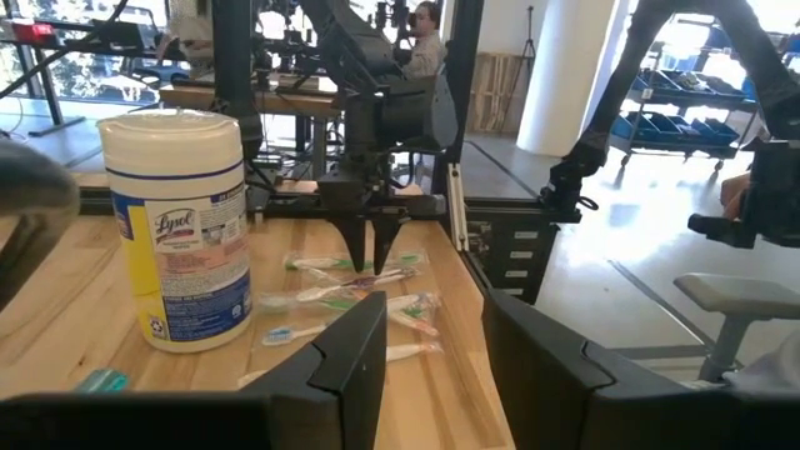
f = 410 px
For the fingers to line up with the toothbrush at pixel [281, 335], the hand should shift 13.6cm left.
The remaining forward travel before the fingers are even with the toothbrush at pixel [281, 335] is 25.8cm.
